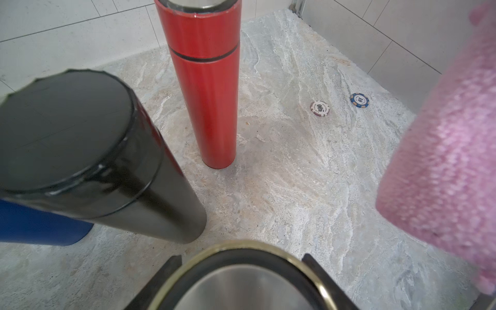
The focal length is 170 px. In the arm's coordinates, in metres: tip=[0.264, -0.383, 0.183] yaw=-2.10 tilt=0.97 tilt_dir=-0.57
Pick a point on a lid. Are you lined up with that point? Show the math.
Lid: pixel (66, 117)
Where the gripper would land if it went straight down: (233, 261)
Gap right in the picture ≈ -0.076 m
Gap up in the picture ≈ 0.049 m
Picture right, in the arm's axes = (cos(yaw), sin(yaw)) = (cos(-2.10), sin(-2.10)) = (-0.505, -0.863)
Picture up, in the arm's axes = (-sin(yaw), cos(yaw)) = (0.863, -0.505)
Move = gap right × picture right + gap up × picture up = -0.076 × (-0.505, -0.863) + 0.049 × (0.863, -0.505) = (0.081, 0.041) m
New position = tip + move = (0.264, -0.383) + (0.081, 0.041) = (0.345, -0.342) m
Length of the move = √(0.081² + 0.041²) = 0.091 m
Lined up (within 0.02 m)? 0.091 ≥ 0.02, so no
